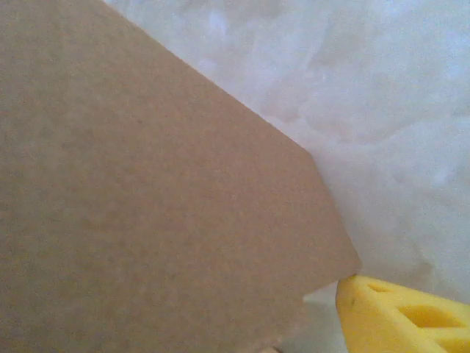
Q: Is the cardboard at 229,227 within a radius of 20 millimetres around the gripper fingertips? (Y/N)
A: N
